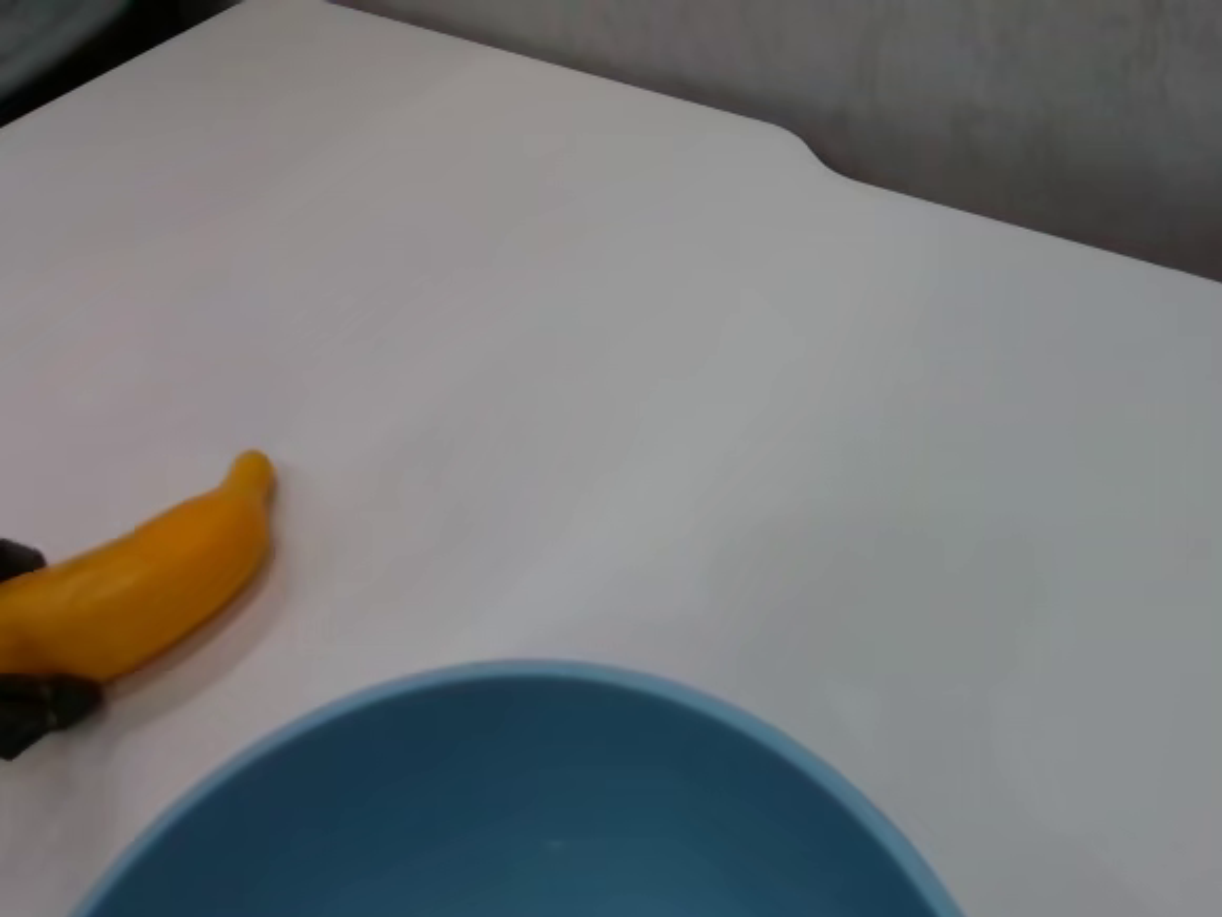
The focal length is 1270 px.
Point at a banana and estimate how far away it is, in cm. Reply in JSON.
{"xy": [158, 581], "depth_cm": 38.4}
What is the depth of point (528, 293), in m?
0.535
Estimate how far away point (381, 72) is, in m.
0.712
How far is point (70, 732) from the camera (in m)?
0.387
